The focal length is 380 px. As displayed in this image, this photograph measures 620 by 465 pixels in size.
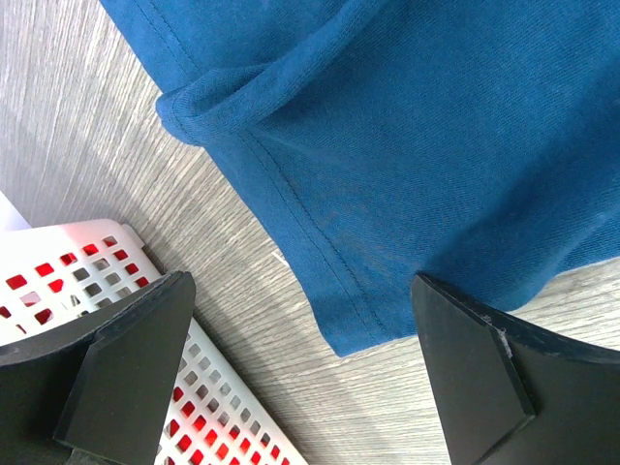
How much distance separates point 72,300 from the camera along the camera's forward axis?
0.637 ft

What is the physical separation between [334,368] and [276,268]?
0.218 feet

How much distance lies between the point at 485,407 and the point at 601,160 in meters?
0.070

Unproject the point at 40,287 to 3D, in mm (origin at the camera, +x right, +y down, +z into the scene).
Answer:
(-134, 26, 186)

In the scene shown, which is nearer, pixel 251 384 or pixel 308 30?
pixel 308 30

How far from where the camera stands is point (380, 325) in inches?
6.64

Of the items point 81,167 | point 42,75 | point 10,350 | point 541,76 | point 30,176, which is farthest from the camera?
point 30,176

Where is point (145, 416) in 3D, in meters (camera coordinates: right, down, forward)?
(-0.046, 0.051, 0.106)

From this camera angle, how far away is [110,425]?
0.087 meters

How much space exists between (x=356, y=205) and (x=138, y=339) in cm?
8.6

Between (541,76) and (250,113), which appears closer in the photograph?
(541,76)

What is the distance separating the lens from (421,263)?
14.2 cm

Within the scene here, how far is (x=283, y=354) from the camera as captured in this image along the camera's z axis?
230 mm

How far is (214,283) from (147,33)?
0.136m

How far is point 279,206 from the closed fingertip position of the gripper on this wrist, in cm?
3.6

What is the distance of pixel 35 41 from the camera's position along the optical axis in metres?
0.210

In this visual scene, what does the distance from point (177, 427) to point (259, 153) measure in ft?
0.495

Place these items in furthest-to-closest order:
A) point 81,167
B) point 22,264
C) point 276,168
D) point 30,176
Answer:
point 30,176
point 81,167
point 22,264
point 276,168

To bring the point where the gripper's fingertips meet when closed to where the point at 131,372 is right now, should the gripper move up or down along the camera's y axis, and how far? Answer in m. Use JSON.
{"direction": "down", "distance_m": 0.017}

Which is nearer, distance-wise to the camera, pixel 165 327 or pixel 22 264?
pixel 165 327

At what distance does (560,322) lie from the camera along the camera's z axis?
0.432 feet

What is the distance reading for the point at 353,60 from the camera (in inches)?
4.55

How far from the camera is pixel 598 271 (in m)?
0.118

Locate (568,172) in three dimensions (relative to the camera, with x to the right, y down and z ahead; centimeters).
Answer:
(7.1, -1.7, 10.4)

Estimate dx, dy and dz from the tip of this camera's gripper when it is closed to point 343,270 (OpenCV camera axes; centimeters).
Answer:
(1.7, -0.3, 1.7)

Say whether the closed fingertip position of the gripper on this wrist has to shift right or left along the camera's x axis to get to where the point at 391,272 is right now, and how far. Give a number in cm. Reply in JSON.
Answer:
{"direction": "right", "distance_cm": 3.6}

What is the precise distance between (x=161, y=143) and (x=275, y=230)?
3.11 inches
